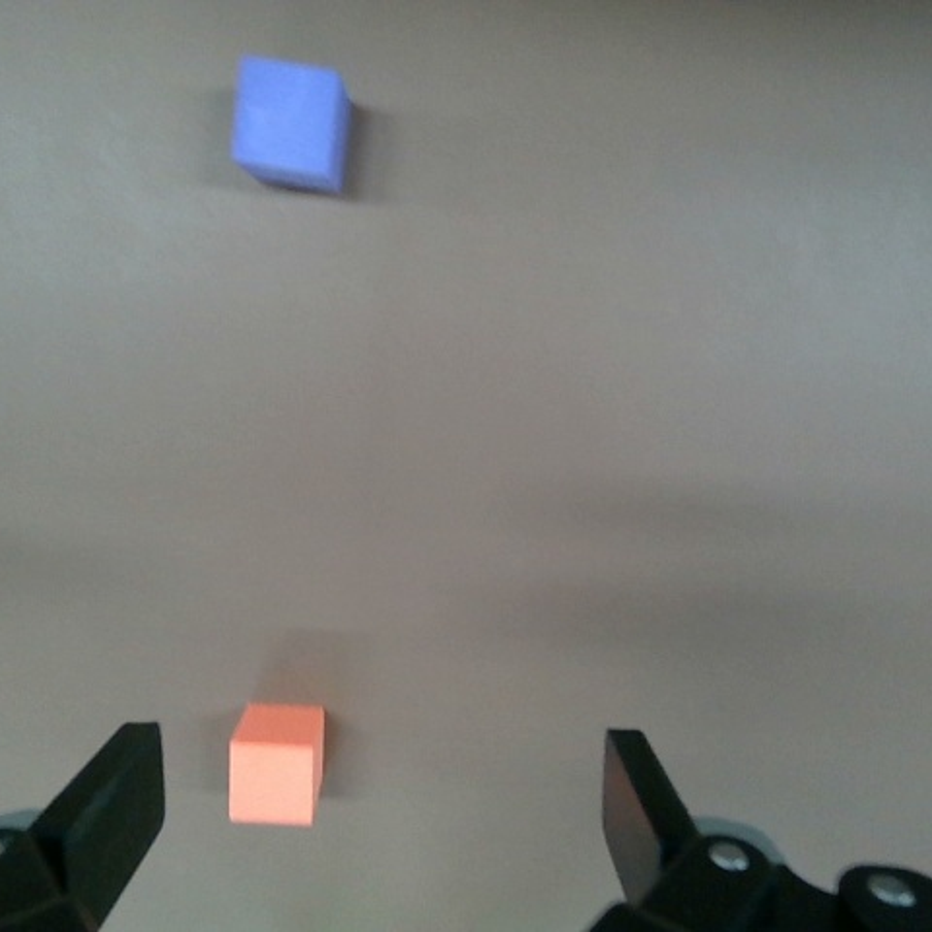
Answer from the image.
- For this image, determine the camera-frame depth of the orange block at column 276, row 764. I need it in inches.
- 21.3 inches
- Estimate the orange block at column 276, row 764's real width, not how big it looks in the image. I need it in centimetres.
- 6.9 centimetres
